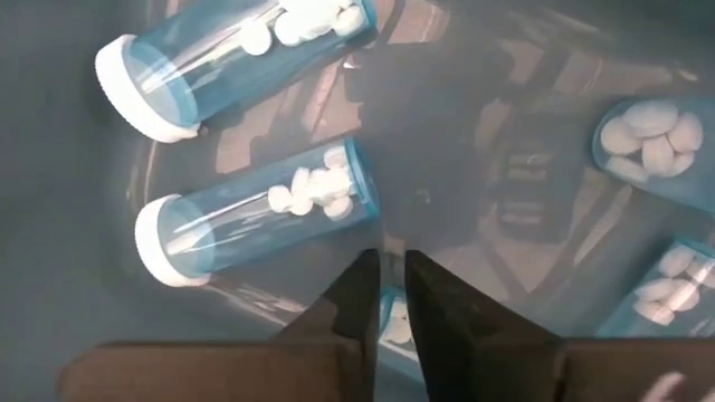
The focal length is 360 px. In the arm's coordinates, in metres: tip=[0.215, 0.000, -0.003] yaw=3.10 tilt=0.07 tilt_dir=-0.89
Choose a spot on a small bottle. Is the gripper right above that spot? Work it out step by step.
Small bottle: pixel (304, 197)
Going straight down, the gripper lands at: (392, 256)
Offset right in the picture ≈ -0.025 m
Offset up in the picture ≈ 0.024 m
Picture right, in the arm's axes = (cos(yaw), sin(yaw)) = (cos(3.10), sin(3.10)) = (-0.999, 0.042)
Picture up, in the arm's axes = (-sin(yaw), cos(yaw)) = (-0.042, -0.999)
Move = offset right × picture right + offset up × picture up = -0.025 × (-0.999, 0.042) + 0.024 × (-0.042, -0.999) = (0.024, -0.025) m
Goal = tip + move = (0.215, 0.000) + (0.024, -0.025) = (0.239, -0.025) m
Length of the move = √(0.024² + (-0.025)²) = 0.035 m
Lined up (within 0.02 m)? 0.035 ≥ 0.02, so no
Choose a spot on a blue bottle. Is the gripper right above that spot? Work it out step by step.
Blue bottle: pixel (666, 310)
Going straight down, the gripper lands at: (392, 256)
Offset right in the picture ≈ 0.079 m
Offset up in the picture ≈ -0.010 m
Picture right, in the arm's axes = (cos(yaw), sin(yaw)) = (cos(3.10), sin(3.10)) = (-0.999, 0.042)
Picture up, in the arm's axes = (-sin(yaw), cos(yaw)) = (-0.042, -0.999)
Move = offset right × picture right + offset up × picture up = 0.079 × (-0.999, 0.042) + (-0.010) × (-0.042, -0.999) = (-0.079, 0.013) m
Goal = tip + move = (0.215, 0.000) + (-0.079, 0.013) = (0.136, 0.013) m
Length of the move = √((-0.079)² + 0.013²) = 0.080 m
Lined up (within 0.02 m)? 0.080 ≥ 0.02, so no
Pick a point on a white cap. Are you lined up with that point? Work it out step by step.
White cap: pixel (132, 106)
Going straight down, the gripper lands at: (392, 256)
Offset right in the picture ≈ -0.062 m
Offset up in the picture ≈ 0.048 m
Picture right, in the arm's axes = (cos(yaw), sin(yaw)) = (cos(3.10), sin(3.10)) = (-0.999, 0.042)
Picture up, in the arm's axes = (-sin(yaw), cos(yaw)) = (-0.042, -0.999)
Move = offset right × picture right + offset up × picture up = -0.062 × (-0.999, 0.042) + 0.048 × (-0.042, -0.999) = (0.060, -0.051) m
Goal = tip + move = (0.215, 0.000) + (0.060, -0.051) = (0.275, -0.051) m
Length of the move = √(0.060² + (-0.051)²) = 0.079 m
Lined up (within 0.02 m)? 0.079 ≥ 0.02, so no
